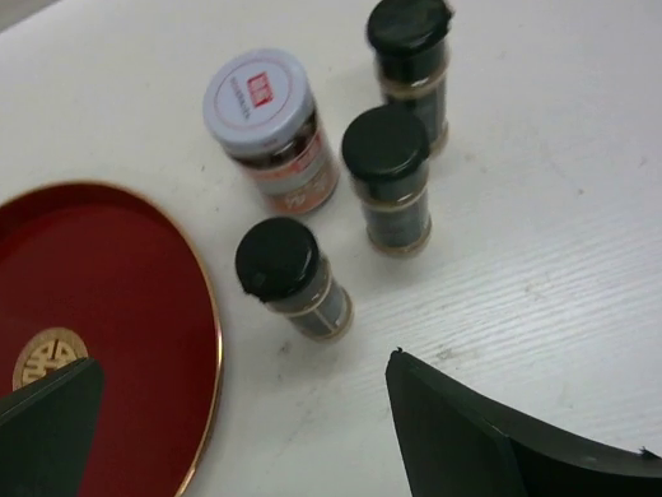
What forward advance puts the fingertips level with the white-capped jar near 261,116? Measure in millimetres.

around 169 millimetres

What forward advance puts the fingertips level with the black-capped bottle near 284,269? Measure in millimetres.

around 77 millimetres

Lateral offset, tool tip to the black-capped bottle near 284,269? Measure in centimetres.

right by 1.7 centimetres

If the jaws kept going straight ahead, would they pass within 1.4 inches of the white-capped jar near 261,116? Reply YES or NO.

YES

